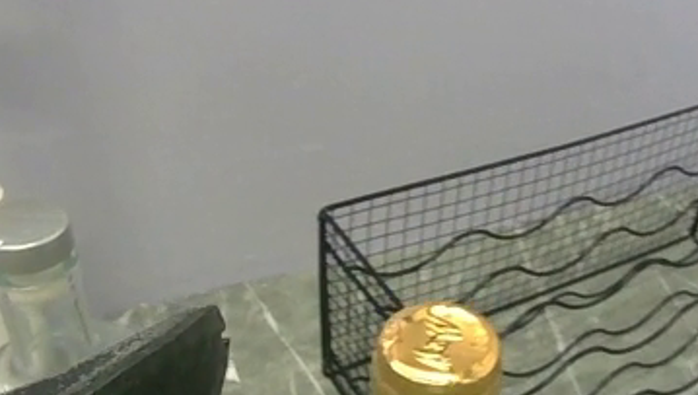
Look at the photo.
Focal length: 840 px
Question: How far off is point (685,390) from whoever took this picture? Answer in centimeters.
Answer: Approx. 58.4 cm.

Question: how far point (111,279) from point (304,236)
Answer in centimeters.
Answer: Approx. 14.4 cm.

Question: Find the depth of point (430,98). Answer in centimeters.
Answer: Approx. 65.2 cm.

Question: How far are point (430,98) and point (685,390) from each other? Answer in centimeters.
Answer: Approx. 29.3 cm.

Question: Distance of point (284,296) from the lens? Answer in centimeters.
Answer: Approx. 66.8 cm.

